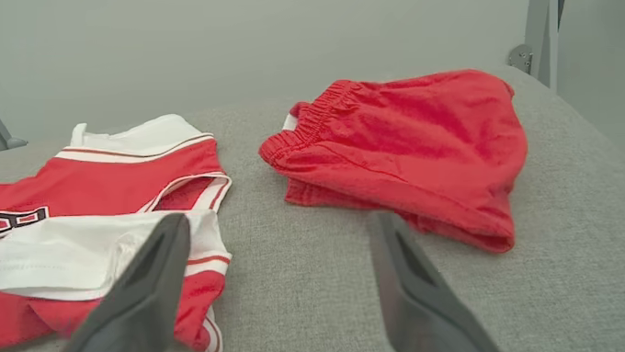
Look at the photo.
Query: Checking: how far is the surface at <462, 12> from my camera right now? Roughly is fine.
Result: about 72 cm
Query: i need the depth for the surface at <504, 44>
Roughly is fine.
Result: about 76 cm
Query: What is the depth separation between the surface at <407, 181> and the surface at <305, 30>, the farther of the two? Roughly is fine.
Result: about 45 cm
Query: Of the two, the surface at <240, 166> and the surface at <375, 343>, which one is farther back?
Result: the surface at <240, 166>
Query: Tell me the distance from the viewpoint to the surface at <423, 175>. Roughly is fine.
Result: about 27 cm
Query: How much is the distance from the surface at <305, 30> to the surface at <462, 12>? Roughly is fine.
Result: about 24 cm
